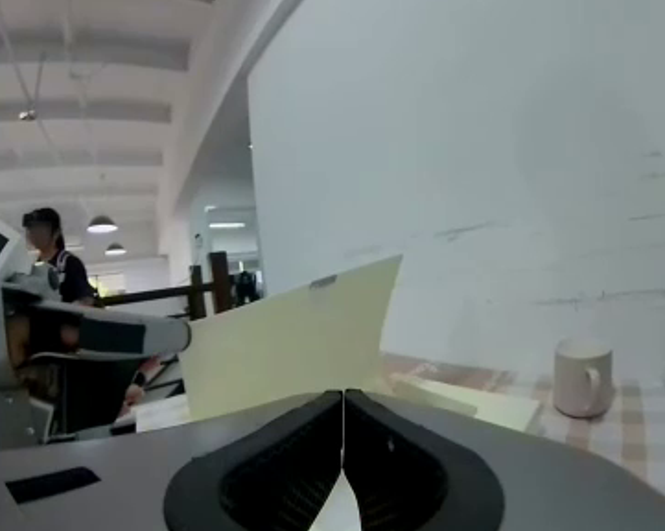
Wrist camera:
Which one is more distant from the lens: the spot at pixel <413, 209> or the spot at pixel <507, 329>?

The spot at pixel <413, 209>.

how far away is the spot at pixel <284, 91> from the camera in this shot

Approx. 104.1 cm.

How far are the spot at pixel <295, 209> and the spot at pixel <198, 163> from each other?

Approx. 196.4 cm.

distance the spot at pixel <507, 329> and the spot at pixel <413, 209>

Approx. 32.5 cm.

